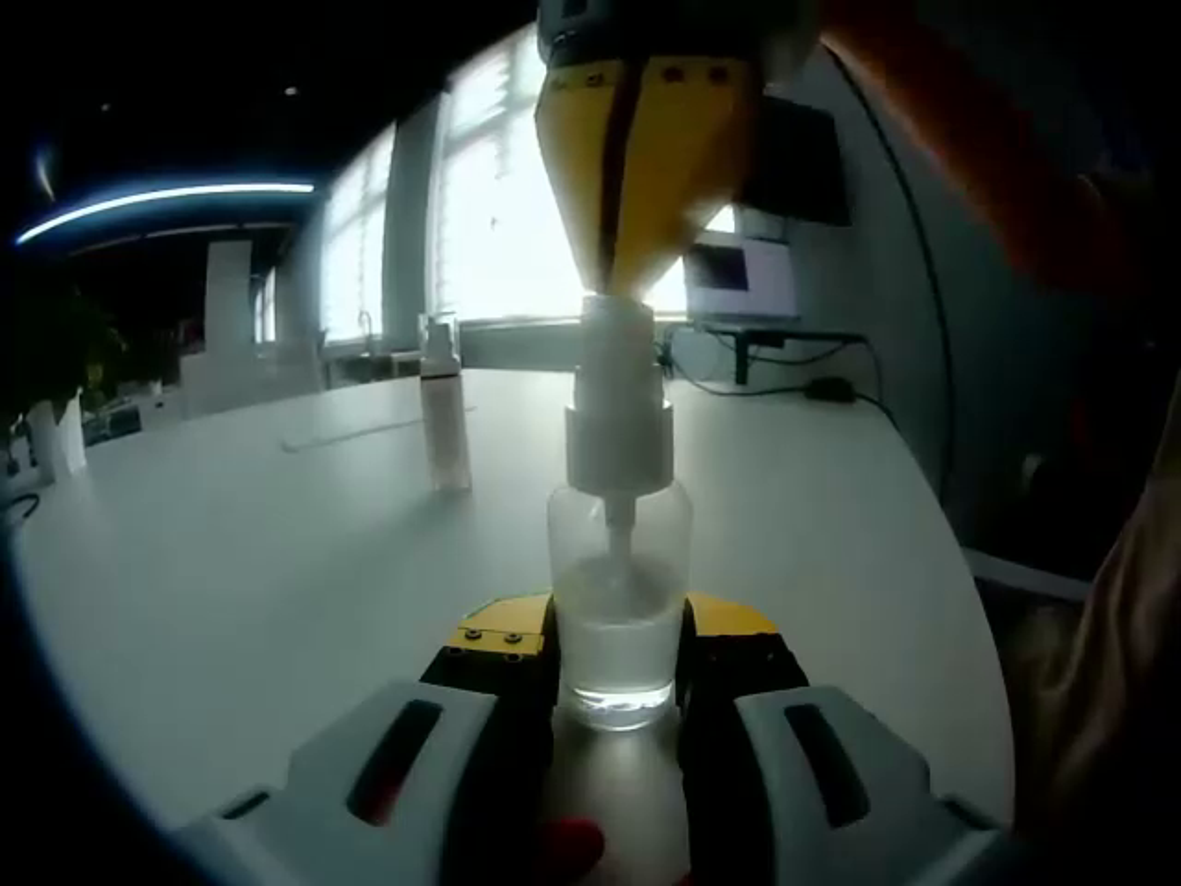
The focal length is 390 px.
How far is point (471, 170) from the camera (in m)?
1.71
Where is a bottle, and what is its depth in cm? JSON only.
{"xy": [620, 521], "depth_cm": 7.6}
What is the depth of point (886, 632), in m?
0.10
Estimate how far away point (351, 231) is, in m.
2.47
